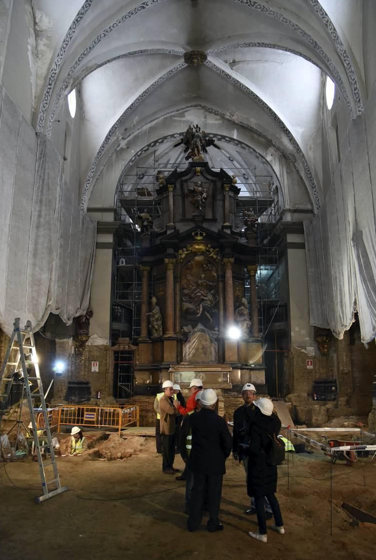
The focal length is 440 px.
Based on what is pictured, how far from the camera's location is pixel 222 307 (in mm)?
15718

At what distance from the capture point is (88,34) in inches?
447

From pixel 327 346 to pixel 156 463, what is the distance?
349 inches

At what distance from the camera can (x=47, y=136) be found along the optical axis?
36.8ft

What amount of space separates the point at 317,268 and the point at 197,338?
4.81 meters

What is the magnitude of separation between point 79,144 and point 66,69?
4386 mm

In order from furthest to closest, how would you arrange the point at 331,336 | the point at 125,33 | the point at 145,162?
the point at 145,162 > the point at 331,336 > the point at 125,33

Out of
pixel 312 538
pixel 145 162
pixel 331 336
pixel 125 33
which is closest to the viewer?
pixel 312 538

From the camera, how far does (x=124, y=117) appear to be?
1594 cm

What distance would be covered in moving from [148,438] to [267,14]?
11449mm

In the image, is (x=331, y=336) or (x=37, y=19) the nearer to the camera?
(x=37, y=19)

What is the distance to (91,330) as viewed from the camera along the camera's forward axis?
1572 cm

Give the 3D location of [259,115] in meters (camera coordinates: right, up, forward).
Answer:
(2.67, 6.14, 16.52)

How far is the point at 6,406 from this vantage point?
6.63 m

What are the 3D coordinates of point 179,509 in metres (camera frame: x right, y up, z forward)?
(-0.10, -2.72, 5.30)

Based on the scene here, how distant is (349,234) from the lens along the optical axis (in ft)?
37.2

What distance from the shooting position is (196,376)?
13.4m

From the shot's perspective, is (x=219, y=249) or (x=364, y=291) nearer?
(x=364, y=291)

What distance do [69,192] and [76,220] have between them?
3.55 feet

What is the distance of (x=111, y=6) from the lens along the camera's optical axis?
1121 cm

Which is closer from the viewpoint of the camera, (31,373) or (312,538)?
(312,538)

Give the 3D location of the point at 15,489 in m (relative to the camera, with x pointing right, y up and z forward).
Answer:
(-2.39, -2.89, 6.16)

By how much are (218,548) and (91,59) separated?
1225 centimetres
